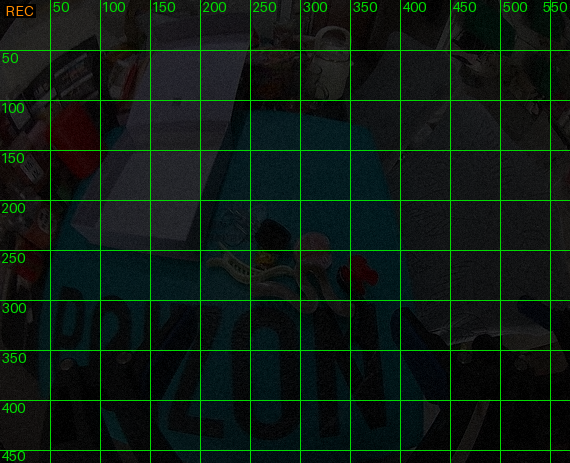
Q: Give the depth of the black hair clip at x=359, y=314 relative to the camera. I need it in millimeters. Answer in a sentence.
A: In this image, the depth of the black hair clip at x=359, y=314 is roughly 279 millimetres.
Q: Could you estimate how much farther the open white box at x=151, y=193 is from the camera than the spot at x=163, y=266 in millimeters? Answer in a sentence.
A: Seen from the camera, the open white box at x=151, y=193 lies further off than the spot at x=163, y=266 by about 53 millimetres.
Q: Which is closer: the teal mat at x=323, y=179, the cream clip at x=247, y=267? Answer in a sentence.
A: Out of the teal mat at x=323, y=179 and the cream clip at x=247, y=267, closest to the camera is the cream clip.
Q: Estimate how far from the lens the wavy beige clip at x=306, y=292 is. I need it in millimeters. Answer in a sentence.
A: The image puts the wavy beige clip at x=306, y=292 at a depth of 258 millimetres.
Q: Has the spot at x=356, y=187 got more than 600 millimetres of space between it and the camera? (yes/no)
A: no
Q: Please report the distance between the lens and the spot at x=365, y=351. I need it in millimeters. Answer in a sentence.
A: The spot at x=365, y=351 lies at roughly 258 millimetres from the camera.
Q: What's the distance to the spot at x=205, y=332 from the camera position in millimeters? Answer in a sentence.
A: Relative to the camera, the spot at x=205, y=332 sits at a depth of 260 millimetres.
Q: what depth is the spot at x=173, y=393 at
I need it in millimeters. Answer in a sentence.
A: Measured from the camera, the spot at x=173, y=393 is 216 millimetres away.
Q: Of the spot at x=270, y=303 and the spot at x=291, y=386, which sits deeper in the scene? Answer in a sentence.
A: As for the spot at x=270, y=303 and the spot at x=291, y=386, the farther away is the spot at x=270, y=303.
